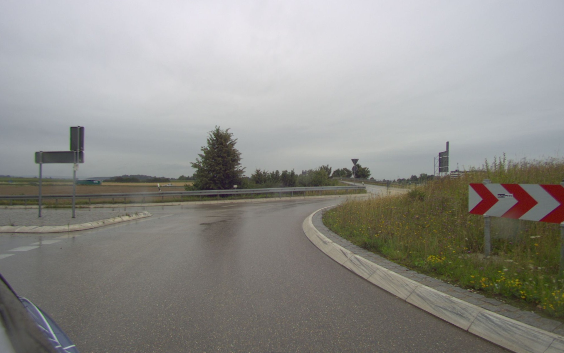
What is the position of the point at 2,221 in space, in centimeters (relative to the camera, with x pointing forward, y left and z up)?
(1052, 988, -162)

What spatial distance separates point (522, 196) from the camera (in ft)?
13.9

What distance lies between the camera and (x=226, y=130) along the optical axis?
88.3ft

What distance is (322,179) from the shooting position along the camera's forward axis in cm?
3419

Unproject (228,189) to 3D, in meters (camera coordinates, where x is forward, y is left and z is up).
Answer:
(26.80, 4.45, -1.25)

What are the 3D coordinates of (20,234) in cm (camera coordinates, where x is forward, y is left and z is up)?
(906, 795, -177)

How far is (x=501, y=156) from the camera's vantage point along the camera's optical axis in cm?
839

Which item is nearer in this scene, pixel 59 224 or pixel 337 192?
pixel 59 224

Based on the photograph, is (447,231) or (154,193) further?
(154,193)

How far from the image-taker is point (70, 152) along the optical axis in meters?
11.3

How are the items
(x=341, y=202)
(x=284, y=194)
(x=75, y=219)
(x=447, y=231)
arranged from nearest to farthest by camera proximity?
(x=447, y=231), (x=75, y=219), (x=341, y=202), (x=284, y=194)

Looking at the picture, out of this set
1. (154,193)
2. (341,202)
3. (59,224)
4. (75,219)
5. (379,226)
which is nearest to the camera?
(379,226)

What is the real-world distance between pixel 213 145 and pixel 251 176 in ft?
21.7

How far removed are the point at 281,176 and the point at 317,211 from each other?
57.6ft

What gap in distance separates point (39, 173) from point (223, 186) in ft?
50.7

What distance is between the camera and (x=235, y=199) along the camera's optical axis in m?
22.2

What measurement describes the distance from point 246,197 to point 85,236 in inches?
588

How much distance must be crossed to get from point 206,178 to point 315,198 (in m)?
9.51

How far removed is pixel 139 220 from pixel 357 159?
82.1 feet

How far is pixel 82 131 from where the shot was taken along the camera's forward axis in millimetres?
11287

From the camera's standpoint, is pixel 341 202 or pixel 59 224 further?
pixel 341 202

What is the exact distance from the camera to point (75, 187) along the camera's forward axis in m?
11.3

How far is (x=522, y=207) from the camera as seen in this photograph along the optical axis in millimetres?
4229
